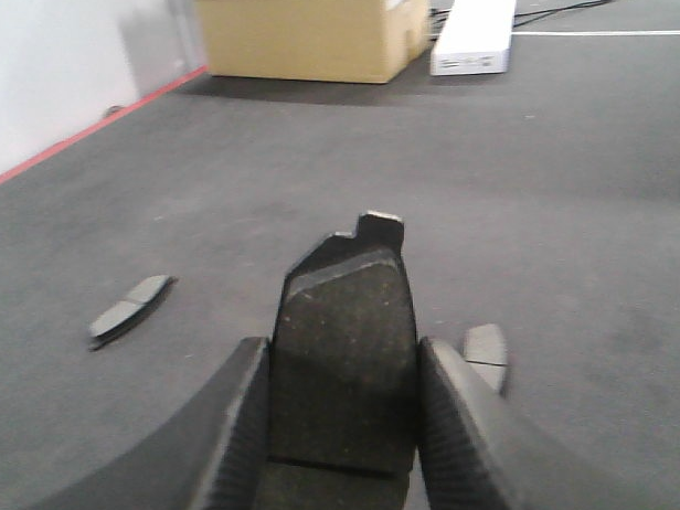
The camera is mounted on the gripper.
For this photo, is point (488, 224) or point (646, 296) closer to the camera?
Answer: Point (646, 296)
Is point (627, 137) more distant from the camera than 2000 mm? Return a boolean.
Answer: False
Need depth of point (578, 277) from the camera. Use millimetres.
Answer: ~547 mm
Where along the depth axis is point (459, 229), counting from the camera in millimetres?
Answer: ~645 mm
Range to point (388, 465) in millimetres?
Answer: ~111 mm
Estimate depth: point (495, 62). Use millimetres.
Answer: ~1058 mm
